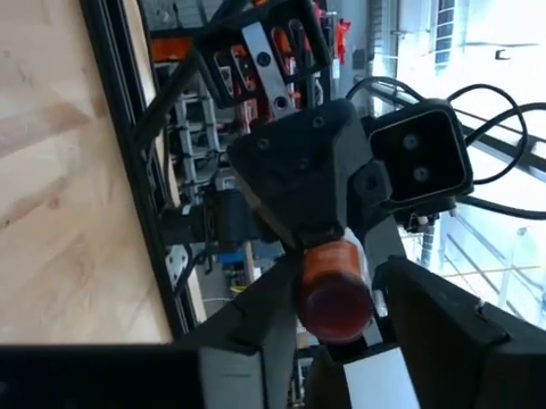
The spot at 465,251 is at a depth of 377.4 centimeters.
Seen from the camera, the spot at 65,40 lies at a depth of 37.2 centimeters.
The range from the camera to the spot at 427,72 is 376.8 centimeters.
